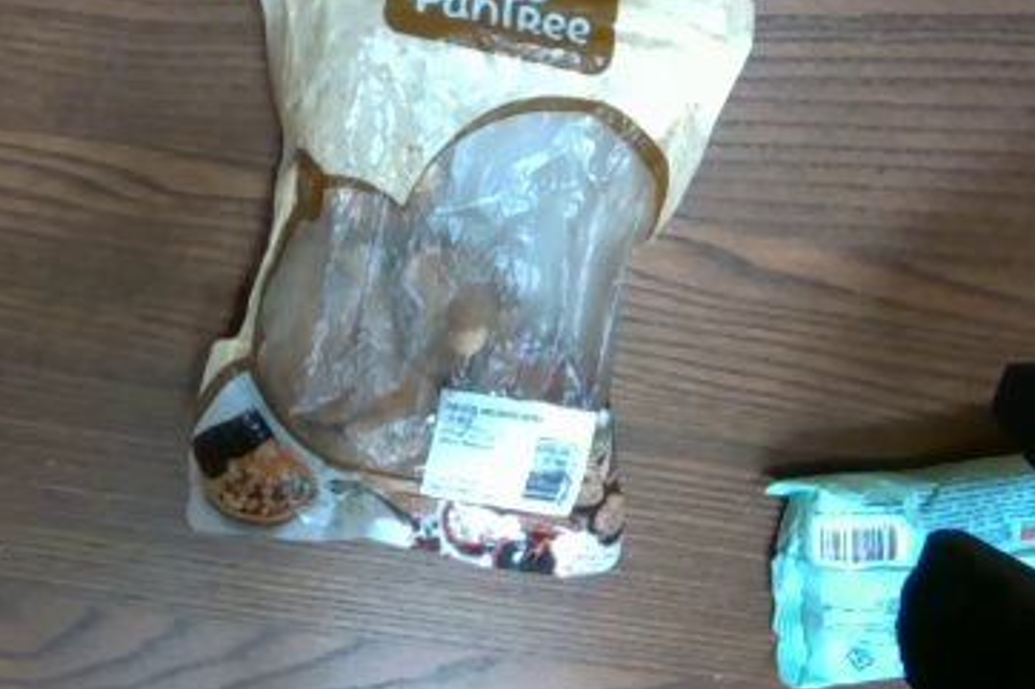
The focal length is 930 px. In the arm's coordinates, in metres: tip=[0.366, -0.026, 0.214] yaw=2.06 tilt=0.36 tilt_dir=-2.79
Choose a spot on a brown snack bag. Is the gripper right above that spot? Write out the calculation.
Brown snack bag: at (507, 18)
Where the gripper would land: (379, 301)
Gap right in the image ≈ 0.039 m
Gap up in the image ≈ 0.086 m
Image right, in the arm's axes = (cos(yaw), sin(yaw)) = (cos(2.06), sin(2.06)) = (-0.470, 0.883)
Image up, in the arm's axes = (-sin(yaw), cos(yaw)) = (-0.883, -0.470)
Move = gap right × image right + gap up × image up = 0.039 × (-0.470, 0.883) + 0.086 × (-0.883, -0.470) = (-0.094, -0.006) m
Target = tip + move = (0.366, -0.026) + (-0.094, -0.006) = (0.272, -0.032) m
Distance to move = √((-0.094)² + (-0.006)²) = 0.094 m
Lined up (within 0.02 m)? 0.094 ≥ 0.02, so no
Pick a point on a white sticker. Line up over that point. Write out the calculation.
White sticker: at (507, 455)
Where the gripper would land: (379, 301)
Gap right in the image ≈ 0.040 m
Gap up in the image ≈ -0.048 m
Image right, in the arm's axes = (cos(yaw), sin(yaw)) = (cos(2.06), sin(2.06)) = (-0.470, 0.883)
Image up, in the arm's axes = (-sin(yaw), cos(yaw)) = (-0.883, -0.470)
Move = gap right × image right + gap up × image up = 0.040 × (-0.470, 0.883) + (-0.048) × (-0.883, -0.470) = (0.024, 0.058) m
Target = tip + move = (0.366, -0.026) + (0.024, 0.058) = (0.390, 0.032) m
Distance to move = √(0.024² + 0.058²) = 0.063 m
Lined up to begin with (within 0.02 m)? 0.063 ≥ 0.02, so no
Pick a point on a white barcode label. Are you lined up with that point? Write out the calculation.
White barcode label: at (850, 538)
Where the gripper would land: (379, 301)
Gap right in the image ≈ 0.159 m
Gap up in the image ≈ -0.081 m
Image right, in the arm's axes = (cos(yaw), sin(yaw)) = (cos(2.06), sin(2.06)) = (-0.470, 0.883)
Image up, in the arm's axes = (-sin(yaw), cos(yaw)) = (-0.883, -0.470)
Move = gap right × image right + gap up × image up = 0.159 × (-0.470, 0.883) + (-0.081) × (-0.883, -0.470) = (-0.003, 0.178) m
Target = tip + move = (0.366, -0.026) + (-0.003, 0.178) = (0.363, 0.152) m
Distance to move = √((-0.003)² + 0.178²) = 0.178 m
Lined up (within 0.02 m)? 0.178 ≥ 0.02, so no
